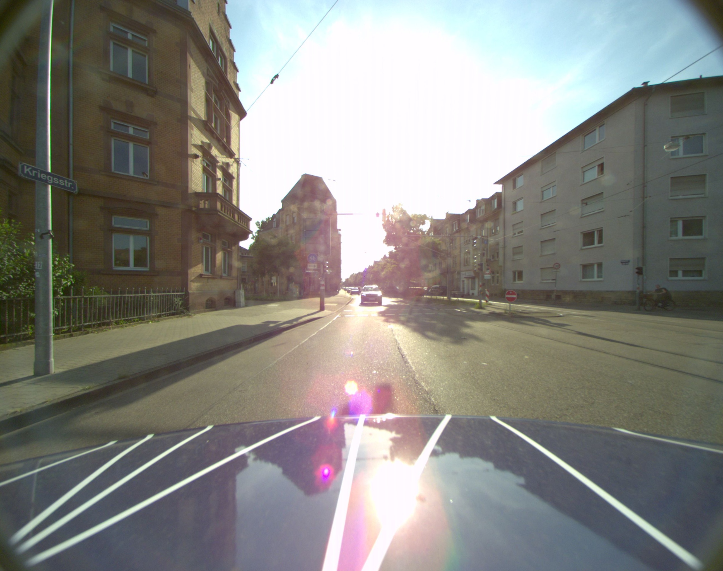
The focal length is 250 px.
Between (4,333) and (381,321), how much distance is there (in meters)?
10.2

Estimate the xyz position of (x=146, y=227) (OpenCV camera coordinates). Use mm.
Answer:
(-8841, -2483, 10389)

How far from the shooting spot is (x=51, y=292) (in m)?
5.78

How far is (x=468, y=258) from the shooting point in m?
43.1

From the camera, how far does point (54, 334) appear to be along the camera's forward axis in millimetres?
5992

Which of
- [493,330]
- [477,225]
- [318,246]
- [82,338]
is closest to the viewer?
[82,338]

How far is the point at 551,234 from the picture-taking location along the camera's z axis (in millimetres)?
25920

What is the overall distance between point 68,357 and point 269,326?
4.95 metres

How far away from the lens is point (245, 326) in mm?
9364

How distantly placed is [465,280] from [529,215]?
16416 mm

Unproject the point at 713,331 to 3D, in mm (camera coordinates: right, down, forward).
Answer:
(11904, 1464, 8634)

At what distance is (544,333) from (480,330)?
6.51 ft

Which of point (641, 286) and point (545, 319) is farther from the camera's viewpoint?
point (641, 286)

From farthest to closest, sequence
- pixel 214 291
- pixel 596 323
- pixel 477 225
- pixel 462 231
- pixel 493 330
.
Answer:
pixel 462 231, pixel 477 225, pixel 214 291, pixel 596 323, pixel 493 330

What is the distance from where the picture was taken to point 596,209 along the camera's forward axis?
70.2 feet

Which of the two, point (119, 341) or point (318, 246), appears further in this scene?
point (318, 246)

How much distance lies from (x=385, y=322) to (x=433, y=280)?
165 ft

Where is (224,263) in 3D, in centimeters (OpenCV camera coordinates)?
(-834, -147, 1523)

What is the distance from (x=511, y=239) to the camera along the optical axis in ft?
105

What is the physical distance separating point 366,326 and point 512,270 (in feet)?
94.3

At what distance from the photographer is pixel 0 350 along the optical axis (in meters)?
5.21

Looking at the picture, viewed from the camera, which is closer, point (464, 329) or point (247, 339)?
point (247, 339)

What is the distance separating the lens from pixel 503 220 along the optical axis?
33674mm
